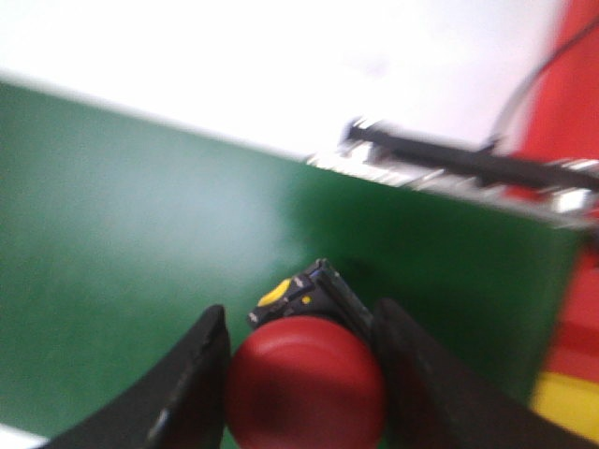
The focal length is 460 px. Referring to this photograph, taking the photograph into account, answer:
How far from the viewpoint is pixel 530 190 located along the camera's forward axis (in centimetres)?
20.4

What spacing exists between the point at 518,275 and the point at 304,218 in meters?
0.10

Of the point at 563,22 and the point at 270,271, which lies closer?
the point at 270,271

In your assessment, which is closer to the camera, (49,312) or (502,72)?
(49,312)

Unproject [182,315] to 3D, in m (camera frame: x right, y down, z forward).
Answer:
(-0.052, 0.046, 0.208)

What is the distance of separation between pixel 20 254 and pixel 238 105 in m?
0.14

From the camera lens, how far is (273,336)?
10.0 cm

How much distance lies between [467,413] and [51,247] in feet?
0.65

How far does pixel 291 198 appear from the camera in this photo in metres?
0.20

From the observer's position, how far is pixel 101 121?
0.685 ft

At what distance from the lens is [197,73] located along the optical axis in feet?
0.91

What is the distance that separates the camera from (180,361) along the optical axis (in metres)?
0.09

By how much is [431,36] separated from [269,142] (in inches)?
4.44

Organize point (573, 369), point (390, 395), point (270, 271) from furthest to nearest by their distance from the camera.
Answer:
point (573, 369) → point (270, 271) → point (390, 395)

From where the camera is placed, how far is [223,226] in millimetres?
207

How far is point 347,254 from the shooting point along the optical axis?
0.668 feet

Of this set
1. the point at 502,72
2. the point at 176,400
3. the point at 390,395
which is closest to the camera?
the point at 176,400

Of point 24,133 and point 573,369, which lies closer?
point 24,133

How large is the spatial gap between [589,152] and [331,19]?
0.17 meters

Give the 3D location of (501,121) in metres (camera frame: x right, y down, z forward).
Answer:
(0.117, -0.053, 0.266)

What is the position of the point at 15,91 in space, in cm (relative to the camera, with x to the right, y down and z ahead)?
(-12.7, -5.6, 21.1)

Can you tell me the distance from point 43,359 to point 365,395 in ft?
0.57

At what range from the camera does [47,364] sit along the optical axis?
21.1cm
